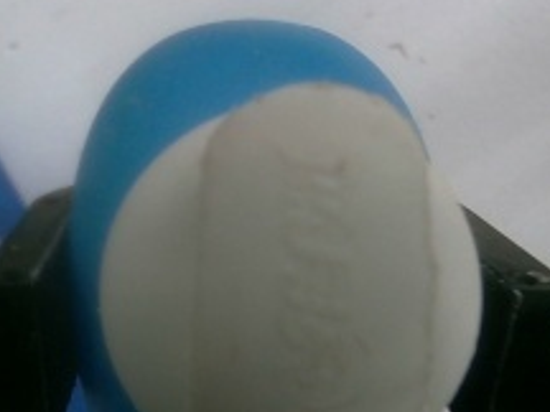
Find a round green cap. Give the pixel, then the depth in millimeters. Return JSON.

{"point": null, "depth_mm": null}

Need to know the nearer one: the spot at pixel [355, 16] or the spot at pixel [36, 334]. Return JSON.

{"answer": "spot at pixel [36, 334]"}

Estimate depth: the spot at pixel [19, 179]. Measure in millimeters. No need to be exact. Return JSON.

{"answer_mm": 396}

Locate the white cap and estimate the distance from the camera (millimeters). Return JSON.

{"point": [286, 309], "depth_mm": 64}

